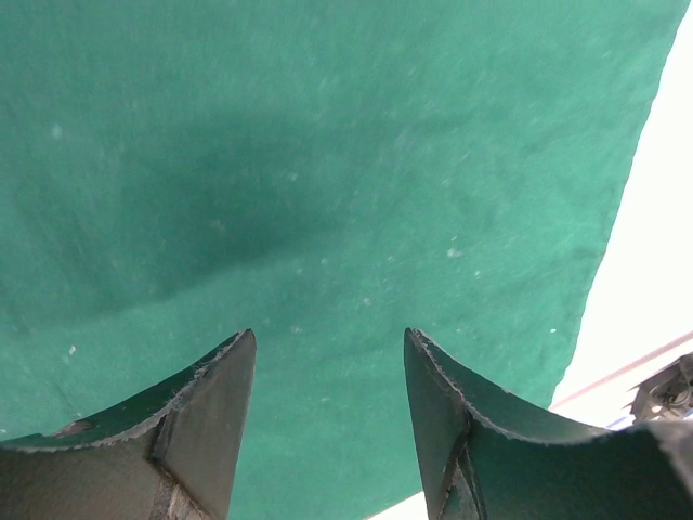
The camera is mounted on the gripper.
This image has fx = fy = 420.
(1) Determine the distance from the spot at pixel column 491, row 70 to the spot at pixel column 212, row 492. [meters] Tell me briefly.
Solution: It's about 0.172 m.
(2) Please report the distance between the lens and the spot at pixel column 212, row 492. [meters] Tell me briefly.
Solution: Looks like 0.097 m.
(3) Please tell me the depth of the spot at pixel column 576, row 83 as seen from the camera. [meters] Tell me briefly.
Solution: 0.187 m or so.
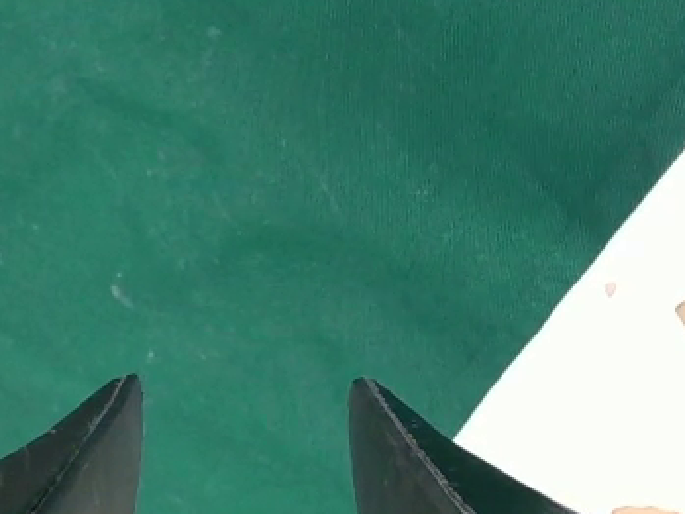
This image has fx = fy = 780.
(4) Determine the distance from the spot at pixel column 101, row 265 to the spot at pixel column 61, row 487. [meters] Tell me briefly.
Solution: It's about 0.167 m.
(5) Please report the distance between the lens and the spot at pixel column 101, row 265. [meters] Tell me briefly.
Solution: Looks like 0.244 m.
(6) Please tell me the depth of the spot at pixel column 61, row 499 as seen from the camera. [meters] Tell me briefly.
Solution: 0.083 m or so.
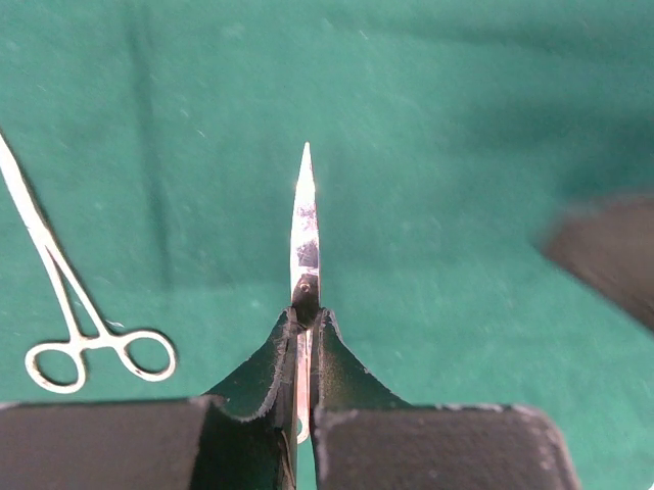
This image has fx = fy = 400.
(7) Determine the distance from the spot at pixel column 175, row 255 to the spot at pixel column 253, row 190. [meters] Tell me briefly.
Solution: It's about 0.044 m.
(8) Please report the distance between the lens and the spot at pixel column 521, row 23. [meters] Tell me briefly.
Solution: Looks like 0.137 m.
(9) Please tell me the depth of the spot at pixel column 253, row 190 as seen from the camera. [meters] Tell me briefly.
Solution: 0.155 m or so.
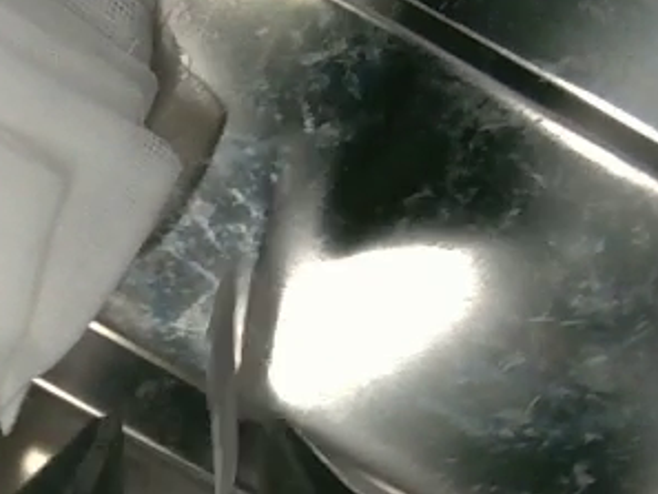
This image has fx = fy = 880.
(10) Determine the distance from the spot at pixel column 313, row 331 to the spot at pixel column 304, row 134. [meters] Tell me briefly.
Solution: It's about 0.042 m.
(11) Please report the distance between the lens and the spot at pixel column 297, row 364. [meters] Tell me briefly.
Solution: Looks like 0.183 m.
(12) Please tell me the depth of the spot at pixel column 313, row 331 as seen from the camera. [meters] Tell me briefly.
Solution: 0.177 m or so.
